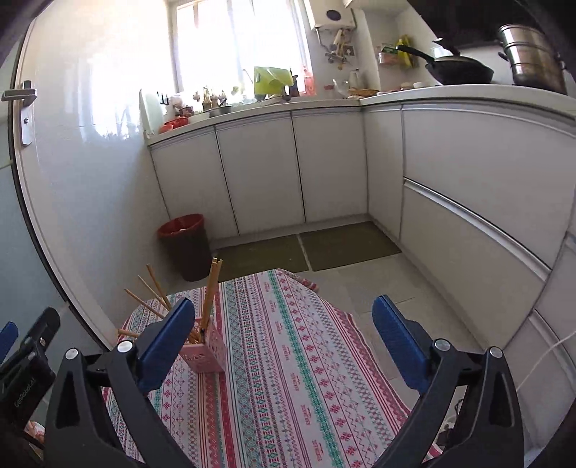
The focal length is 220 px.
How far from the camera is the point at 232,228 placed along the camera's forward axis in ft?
4.29

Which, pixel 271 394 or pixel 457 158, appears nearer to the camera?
pixel 271 394

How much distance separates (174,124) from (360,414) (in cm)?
147.3

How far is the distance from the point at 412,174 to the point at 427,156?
0.13 m

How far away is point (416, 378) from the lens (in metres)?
0.06

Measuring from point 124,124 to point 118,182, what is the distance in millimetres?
311

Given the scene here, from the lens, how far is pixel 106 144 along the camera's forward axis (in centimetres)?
63.7

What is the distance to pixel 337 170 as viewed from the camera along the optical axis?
1197 mm

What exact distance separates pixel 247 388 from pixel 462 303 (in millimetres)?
737

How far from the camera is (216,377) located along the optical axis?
14.57 inches

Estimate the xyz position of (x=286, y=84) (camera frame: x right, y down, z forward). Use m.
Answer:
(0.012, -1.016, 1.221)

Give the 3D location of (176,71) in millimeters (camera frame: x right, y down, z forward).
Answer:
(-903, -1391, 1304)

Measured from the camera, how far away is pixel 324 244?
49.45 inches

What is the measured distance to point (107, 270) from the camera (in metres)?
0.62

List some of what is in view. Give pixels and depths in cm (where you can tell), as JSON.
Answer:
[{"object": "chopsticks", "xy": [211, 292], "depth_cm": 38.4}, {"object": "holder", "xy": [208, 354], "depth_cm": 34.7}, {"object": "black wok", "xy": [459, 72]}, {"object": "cluttered countertop", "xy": [251, 111], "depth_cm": 99.9}]

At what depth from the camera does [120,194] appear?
754 millimetres

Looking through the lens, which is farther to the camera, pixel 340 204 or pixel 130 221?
pixel 340 204

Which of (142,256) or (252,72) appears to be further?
(252,72)
